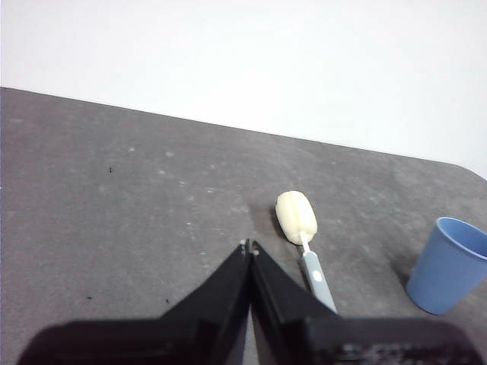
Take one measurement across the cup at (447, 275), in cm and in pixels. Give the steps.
Actual size ≈ 12.7 cm
Opposite edges: (429, 312), (472, 225)
Size in the image = √((472 - 429)² + (312 - 225)²) = 97 px
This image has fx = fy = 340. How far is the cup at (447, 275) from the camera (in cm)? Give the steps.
Depth = focal length · actual size / size in the image = 340 · 12.7 / 97 = 44.5 cm
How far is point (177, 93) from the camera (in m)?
0.779
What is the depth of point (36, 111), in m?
0.636
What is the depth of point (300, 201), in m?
0.501
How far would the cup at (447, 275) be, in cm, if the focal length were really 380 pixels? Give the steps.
Depth = focal length · actual size / size in the image = 380 · 12.7 / 97 = 49.8 cm
